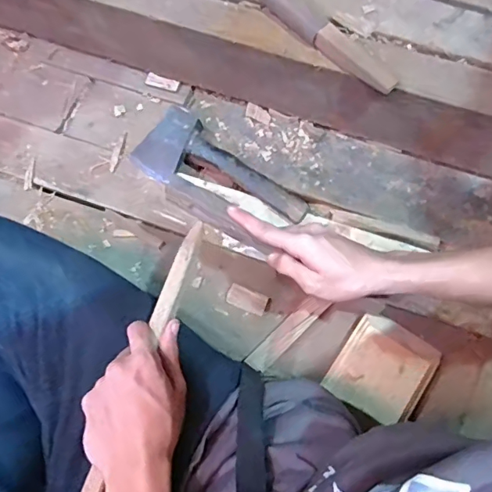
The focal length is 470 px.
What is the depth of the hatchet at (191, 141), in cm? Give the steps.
Endpoints: (163, 116), (299, 222)
True span ~ 24.7 cm
Span in the image = sqrt((299 - 163)**2 + (222 - 116)**2) = 172 px
Depth = focal length * true span / span in the image = 470 * 24.7 / 172 = 67.5 cm
